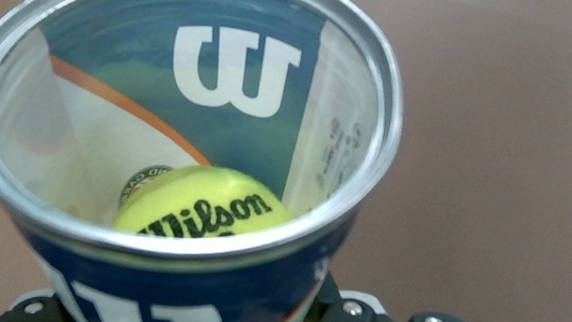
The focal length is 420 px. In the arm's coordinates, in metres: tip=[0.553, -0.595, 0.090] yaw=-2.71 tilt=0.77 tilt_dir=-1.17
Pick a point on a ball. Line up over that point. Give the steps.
Ball: pixel (201, 208)
Spot straight below the gripper: (205, 278)
Error right in the image ≈ 0.000 m
Error up in the image ≈ 0.010 m
Image right, in the arm's axes = (cos(yaw), sin(yaw)) = (cos(-2.71), sin(-2.71)) = (-0.908, -0.418)
Image up, in the arm's axes = (-sin(yaw), cos(yaw)) = (0.418, -0.908)
Move = error right * image right + error up * image up = 0.000 * (-0.908, -0.418) + 0.010 * (0.418, -0.908) = (0.004, -0.009) m
Goal = tip + move = (0.553, -0.595) + (0.004, -0.009) = (0.557, -0.604) m
Length of the move = sqrt(0.004^2 + (-0.009)^2) = 0.010 m
Already lined up (within 0.02 m)? 0.010 < 0.02, so yes
